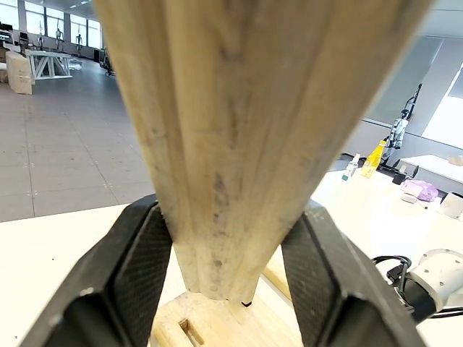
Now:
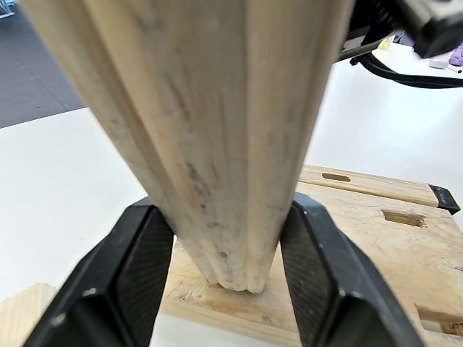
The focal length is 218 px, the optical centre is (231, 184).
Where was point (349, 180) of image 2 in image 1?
hidden
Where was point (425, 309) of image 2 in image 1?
out of view
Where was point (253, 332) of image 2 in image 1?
out of view
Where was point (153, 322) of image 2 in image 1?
on the gripper
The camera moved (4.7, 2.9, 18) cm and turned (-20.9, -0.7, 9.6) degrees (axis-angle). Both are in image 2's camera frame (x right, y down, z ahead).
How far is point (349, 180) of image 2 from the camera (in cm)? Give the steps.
Same point in image 1: hidden, so can't triangulate
Estimated depth ~ 19.4 cm
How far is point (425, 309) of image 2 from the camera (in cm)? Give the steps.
Same point in image 1: out of view, so can't triangulate
Estimated depth ~ 11.3 cm
